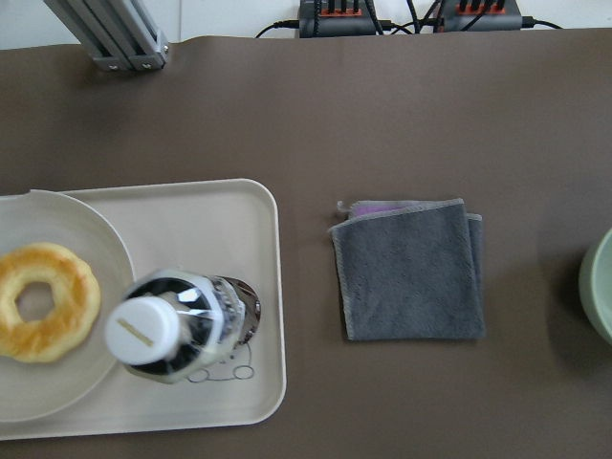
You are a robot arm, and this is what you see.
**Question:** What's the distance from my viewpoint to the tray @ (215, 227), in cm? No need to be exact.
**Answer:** 42 cm.

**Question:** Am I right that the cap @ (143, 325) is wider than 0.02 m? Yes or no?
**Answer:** Yes.

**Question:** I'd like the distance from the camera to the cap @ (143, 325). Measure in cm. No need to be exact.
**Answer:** 22 cm.

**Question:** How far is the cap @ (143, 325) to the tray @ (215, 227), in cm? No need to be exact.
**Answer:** 20 cm.

